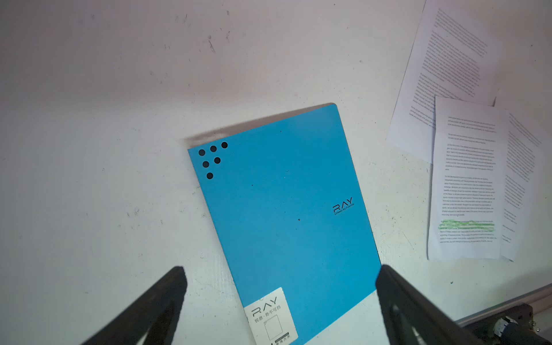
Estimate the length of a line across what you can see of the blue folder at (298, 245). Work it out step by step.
Real span ≈ 30.5 cm
Edge pixels: (261, 126), (324, 328)
Span in pixels = √((324 - 261)² + (328 - 126)²) = 212 px
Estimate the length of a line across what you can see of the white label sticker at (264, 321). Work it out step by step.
Real span ≈ 5.9 cm
Edge pixels: (250, 327), (290, 313)
Span in pixels = √((290 - 250)² + (327 - 313)²) = 42 px
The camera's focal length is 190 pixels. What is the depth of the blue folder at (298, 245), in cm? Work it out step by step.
Depth = focal length × real span / span in pixels = 190 × 30.5 / 212 = 27.3 cm
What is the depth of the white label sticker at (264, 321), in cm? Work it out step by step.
Depth = focal length × real span / span in pixels = 190 × 5.9 / 42 = 26.7 cm
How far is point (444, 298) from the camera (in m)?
0.38
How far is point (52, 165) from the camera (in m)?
0.23
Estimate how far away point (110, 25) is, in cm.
23.9
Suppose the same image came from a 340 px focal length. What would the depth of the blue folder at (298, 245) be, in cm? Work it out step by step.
Depth = focal length × real span / span in pixels = 340 × 30.5 / 212 = 48.9 cm
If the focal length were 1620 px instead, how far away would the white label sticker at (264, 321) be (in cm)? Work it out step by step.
Depth = focal length × real span / span in pixels = 1620 × 5.9 / 42 = 227.6 cm
